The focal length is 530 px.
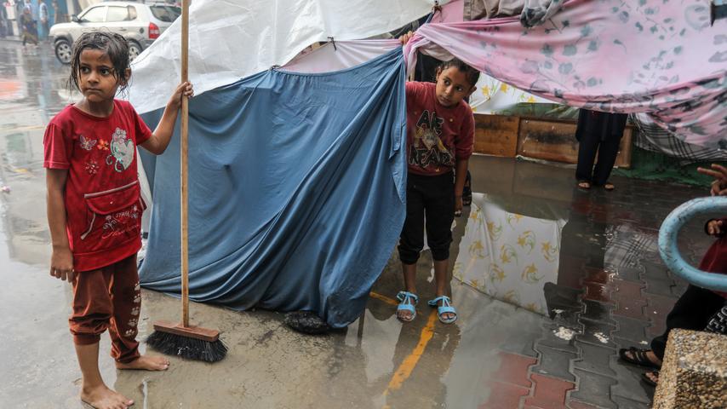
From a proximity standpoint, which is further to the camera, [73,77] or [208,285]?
[208,285]

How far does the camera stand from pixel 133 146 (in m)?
2.56

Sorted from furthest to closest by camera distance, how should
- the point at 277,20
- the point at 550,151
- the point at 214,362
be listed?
the point at 550,151
the point at 277,20
the point at 214,362

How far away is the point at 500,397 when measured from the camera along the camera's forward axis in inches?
109

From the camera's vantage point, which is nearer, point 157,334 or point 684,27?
point 684,27

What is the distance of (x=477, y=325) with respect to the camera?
139 inches

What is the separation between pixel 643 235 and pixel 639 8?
129 inches

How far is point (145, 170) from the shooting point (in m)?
3.89

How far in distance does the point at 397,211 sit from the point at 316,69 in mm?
1133

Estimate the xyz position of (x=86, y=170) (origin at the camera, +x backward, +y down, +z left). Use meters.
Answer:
(-2.35, -0.15, 1.23)

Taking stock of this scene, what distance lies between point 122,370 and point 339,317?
1229mm

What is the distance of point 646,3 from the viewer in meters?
2.48

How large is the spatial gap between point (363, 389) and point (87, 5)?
83.4ft

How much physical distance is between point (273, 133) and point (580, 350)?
7.72ft

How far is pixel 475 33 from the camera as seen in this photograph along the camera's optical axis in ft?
9.52

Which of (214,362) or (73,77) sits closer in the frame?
(73,77)

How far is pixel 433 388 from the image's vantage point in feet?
9.28

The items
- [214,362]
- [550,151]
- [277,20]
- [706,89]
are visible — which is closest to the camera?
[706,89]

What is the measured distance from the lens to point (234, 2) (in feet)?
11.4

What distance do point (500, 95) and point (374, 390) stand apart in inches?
246

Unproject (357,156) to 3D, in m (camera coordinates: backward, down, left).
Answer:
(-3.24, -0.30, 0.03)

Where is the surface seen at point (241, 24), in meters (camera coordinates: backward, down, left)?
(-3.47, -1.18, 0.80)

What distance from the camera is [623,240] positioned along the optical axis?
16.5ft
